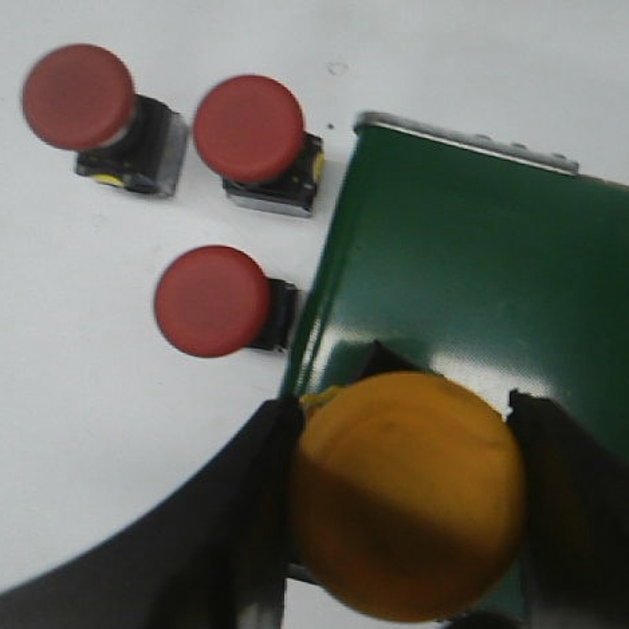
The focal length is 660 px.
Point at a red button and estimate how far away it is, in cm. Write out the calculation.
Position in the image: (211, 301)
Opposite edges: (154, 301), (268, 301)
Span in the image = 268 - 154 = 114 px
Physical span ≈ 3.8 cm
Distance = focal length × physical span / span in the image = 660 × 3.8 / 114 = 22.0 cm
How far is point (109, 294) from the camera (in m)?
0.29
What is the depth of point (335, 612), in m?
0.28
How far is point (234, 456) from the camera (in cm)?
9.7
